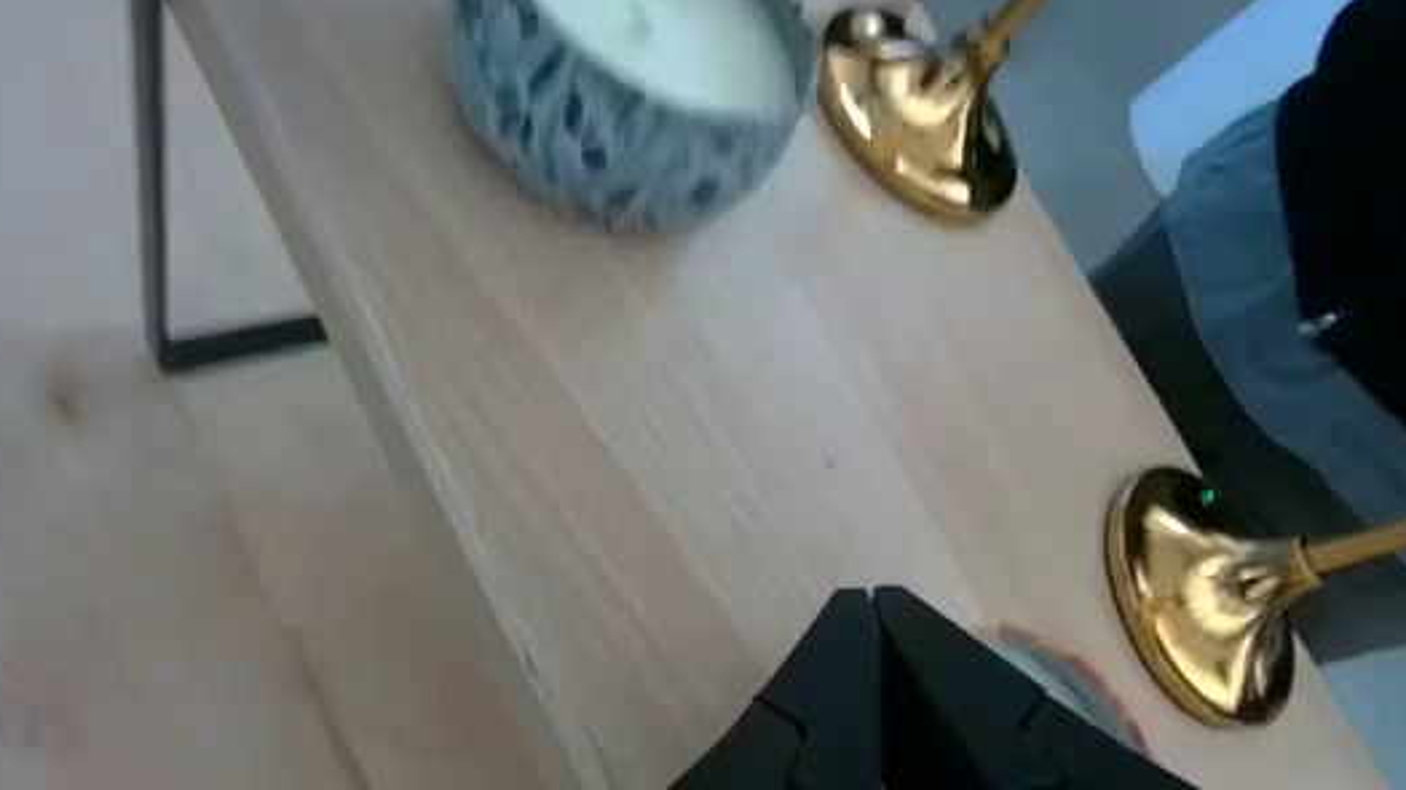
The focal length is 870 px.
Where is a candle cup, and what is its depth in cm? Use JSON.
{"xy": [633, 145], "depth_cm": 13.5}
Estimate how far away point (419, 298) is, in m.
0.135
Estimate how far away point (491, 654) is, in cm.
12.7
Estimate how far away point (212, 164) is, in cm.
27.5
